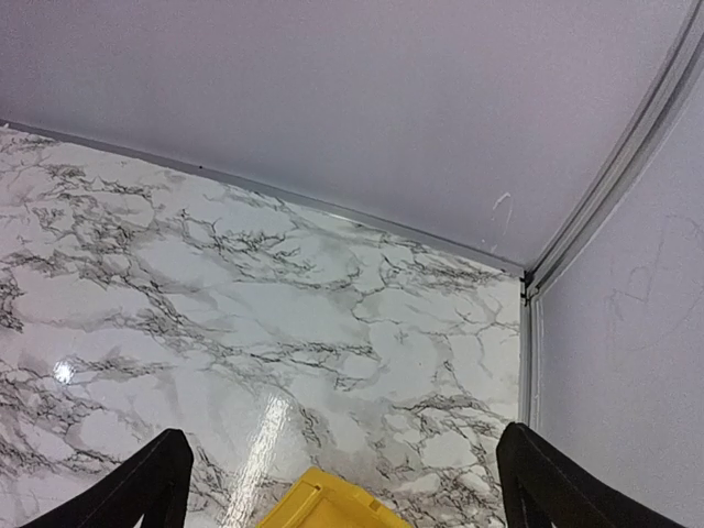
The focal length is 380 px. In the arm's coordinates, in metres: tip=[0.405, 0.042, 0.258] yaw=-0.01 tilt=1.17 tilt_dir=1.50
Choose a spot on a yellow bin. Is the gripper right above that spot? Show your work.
Yellow bin: pixel (321, 501)
Where the gripper would land: (303, 503)
Gap right in the picture ≈ 0.017 m
Gap up in the picture ≈ 0.004 m
Picture right, in the arm's axes = (cos(yaw), sin(yaw)) = (cos(-0.01), sin(-0.01)) = (1.000, -0.010)
Picture up, in the arm's axes = (-sin(yaw), cos(yaw)) = (0.010, 1.000)
Move = gap right × picture right + gap up × picture up = 0.017 × (1.000, -0.010) + 0.004 × (0.010, 1.000) = (0.017, 0.004) m
New position = tip + move = (0.405, 0.042) + (0.017, 0.004) = (0.422, 0.046) m
Length of the move = √(0.017² + 0.004²) = 0.017 m
Lined up (within 0.02 m)? 0.017 < 0.02, so yes
